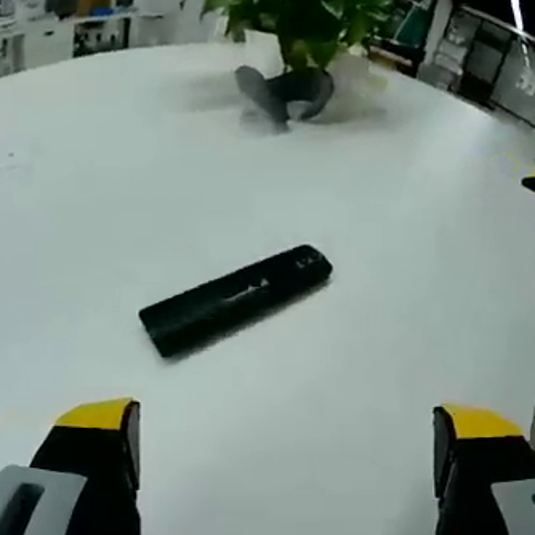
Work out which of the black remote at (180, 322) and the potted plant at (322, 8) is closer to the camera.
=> The black remote
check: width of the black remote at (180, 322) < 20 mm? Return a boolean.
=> False
